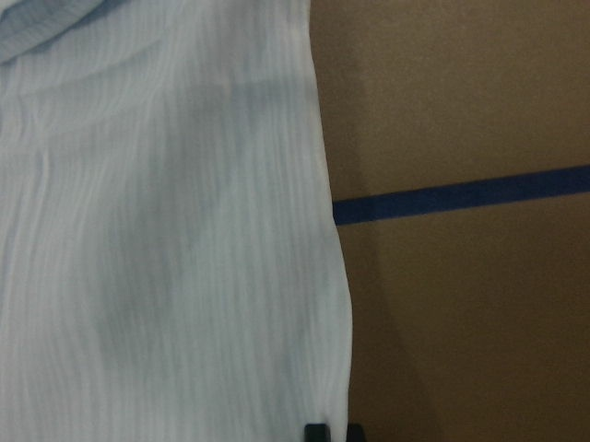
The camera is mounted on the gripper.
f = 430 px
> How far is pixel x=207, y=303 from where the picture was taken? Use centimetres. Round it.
17 cm
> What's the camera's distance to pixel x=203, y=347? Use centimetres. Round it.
17 cm
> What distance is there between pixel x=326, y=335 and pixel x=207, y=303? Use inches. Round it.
2 in
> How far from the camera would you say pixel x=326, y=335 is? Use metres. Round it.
0.16 m
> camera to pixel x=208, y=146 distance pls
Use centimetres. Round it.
17 cm
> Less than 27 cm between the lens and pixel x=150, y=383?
Yes
